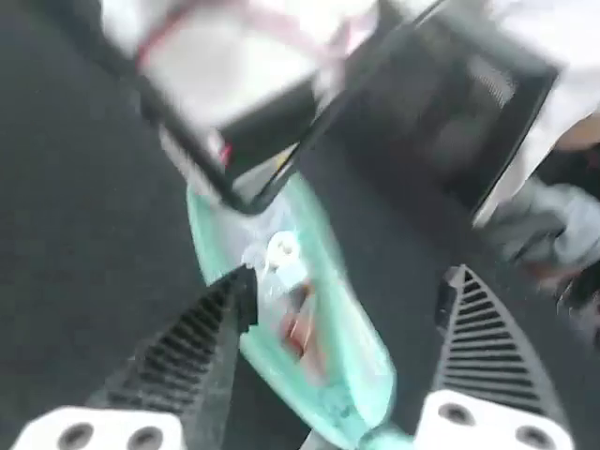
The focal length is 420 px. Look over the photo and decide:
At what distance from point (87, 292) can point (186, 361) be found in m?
0.23

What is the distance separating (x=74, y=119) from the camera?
14.35 inches

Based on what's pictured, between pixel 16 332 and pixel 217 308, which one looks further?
pixel 16 332

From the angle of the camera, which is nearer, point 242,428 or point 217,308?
point 217,308

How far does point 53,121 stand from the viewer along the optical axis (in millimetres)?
356

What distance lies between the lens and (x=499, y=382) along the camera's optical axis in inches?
3.33

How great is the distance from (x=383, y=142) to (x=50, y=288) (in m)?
0.35

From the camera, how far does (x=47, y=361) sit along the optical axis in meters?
0.26

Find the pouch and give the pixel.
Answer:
(328, 320)

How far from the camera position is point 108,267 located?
11.87 inches

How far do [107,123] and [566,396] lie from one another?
18.27 inches

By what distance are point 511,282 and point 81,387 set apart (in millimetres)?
382

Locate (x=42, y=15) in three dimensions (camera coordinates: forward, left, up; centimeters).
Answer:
(42.3, 26.7, 21.1)

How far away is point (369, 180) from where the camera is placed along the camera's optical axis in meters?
0.44

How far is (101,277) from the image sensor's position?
0.30 metres

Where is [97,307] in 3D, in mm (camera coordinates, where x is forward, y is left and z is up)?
(284, 140, -55)

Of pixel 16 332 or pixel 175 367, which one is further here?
pixel 16 332

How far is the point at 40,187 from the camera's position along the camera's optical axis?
31.9 centimetres
